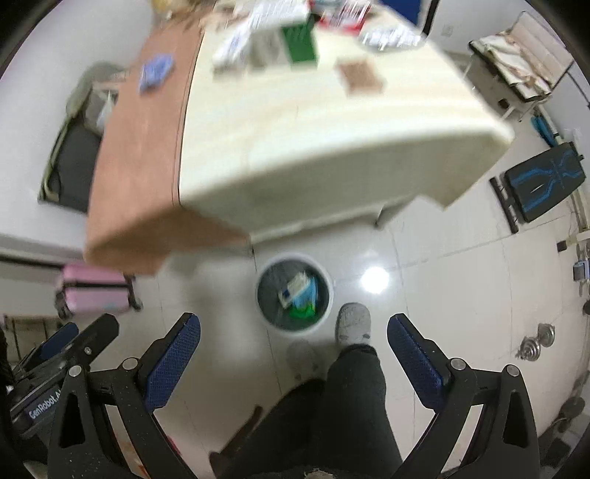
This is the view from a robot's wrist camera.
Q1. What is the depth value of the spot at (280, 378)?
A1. Roughly 34.3 in

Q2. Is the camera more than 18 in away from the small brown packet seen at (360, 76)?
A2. No

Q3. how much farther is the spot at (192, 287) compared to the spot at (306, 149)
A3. Roughly 31.2 in

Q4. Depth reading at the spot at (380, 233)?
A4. Roughly 34.6 in

